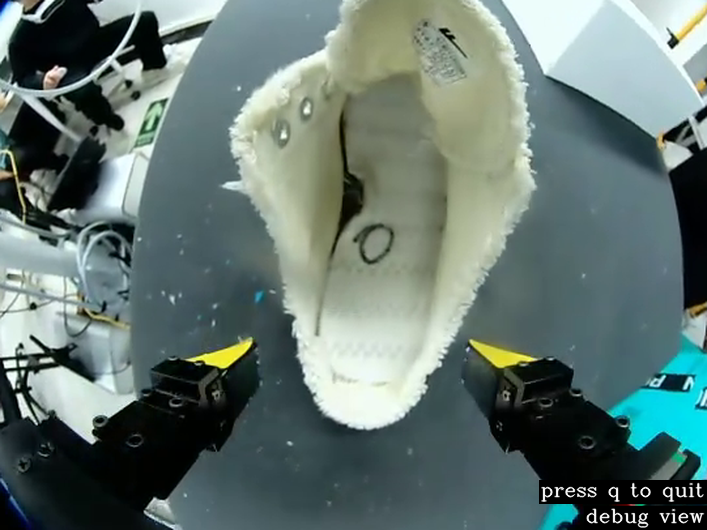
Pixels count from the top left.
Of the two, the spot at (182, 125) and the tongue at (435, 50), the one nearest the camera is the tongue at (435, 50).
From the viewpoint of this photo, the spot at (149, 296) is 6.4 inches away.
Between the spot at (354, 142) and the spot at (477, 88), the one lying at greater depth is the spot at (354, 142).
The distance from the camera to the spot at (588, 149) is 7.4 inches.
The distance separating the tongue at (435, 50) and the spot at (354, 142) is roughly 4.2 inches.
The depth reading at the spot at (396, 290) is 6.2 inches.
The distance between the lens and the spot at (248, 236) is 6.7 inches.
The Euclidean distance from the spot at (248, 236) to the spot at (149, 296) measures 3.7 inches.
